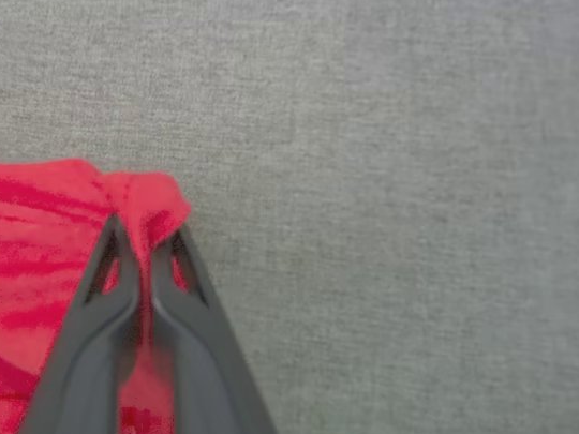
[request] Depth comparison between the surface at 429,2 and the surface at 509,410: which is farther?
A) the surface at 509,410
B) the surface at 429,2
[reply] B) the surface at 429,2
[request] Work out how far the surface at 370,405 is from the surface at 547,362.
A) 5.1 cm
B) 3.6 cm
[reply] A) 5.1 cm
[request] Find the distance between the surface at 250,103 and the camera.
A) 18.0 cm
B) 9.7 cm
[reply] A) 18.0 cm
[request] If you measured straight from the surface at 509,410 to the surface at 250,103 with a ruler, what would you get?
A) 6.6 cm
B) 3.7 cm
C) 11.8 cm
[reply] C) 11.8 cm
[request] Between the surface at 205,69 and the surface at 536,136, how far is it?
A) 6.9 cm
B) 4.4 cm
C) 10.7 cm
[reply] C) 10.7 cm
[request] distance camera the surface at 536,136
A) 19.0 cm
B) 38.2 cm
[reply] A) 19.0 cm
